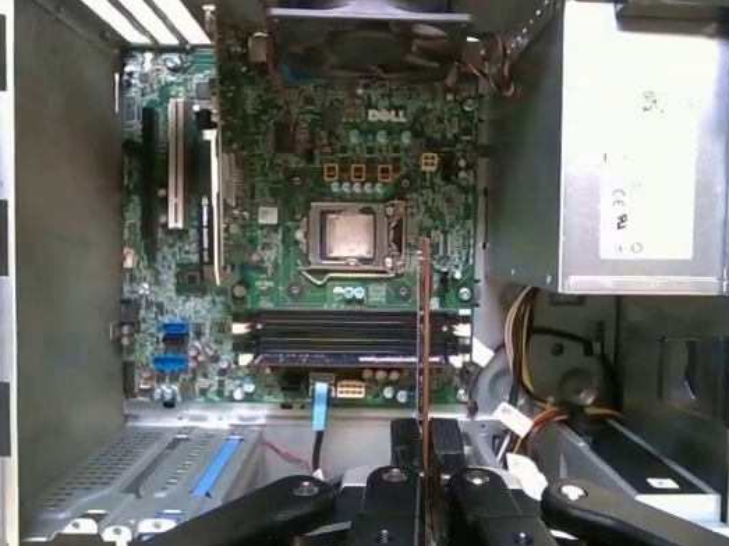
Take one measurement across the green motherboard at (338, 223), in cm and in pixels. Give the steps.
Actual size: about 24.3 cm
Endpoints: (124, 215), (474, 229)
Size in the image = sqrt((474 - 124)^2 + (229 - 215)^2) = 350 px
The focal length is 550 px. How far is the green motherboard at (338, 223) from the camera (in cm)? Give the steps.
Distance from the camera = focal length * actual size / size in the image = 550 * 24.3 / 350 = 38.2 cm
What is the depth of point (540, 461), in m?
0.38
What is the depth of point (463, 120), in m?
0.38
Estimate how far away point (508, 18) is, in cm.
29.5
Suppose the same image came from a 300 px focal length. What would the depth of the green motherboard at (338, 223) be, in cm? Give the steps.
Distance from the camera = focal length * actual size / size in the image = 300 * 24.3 / 350 = 20.8 cm
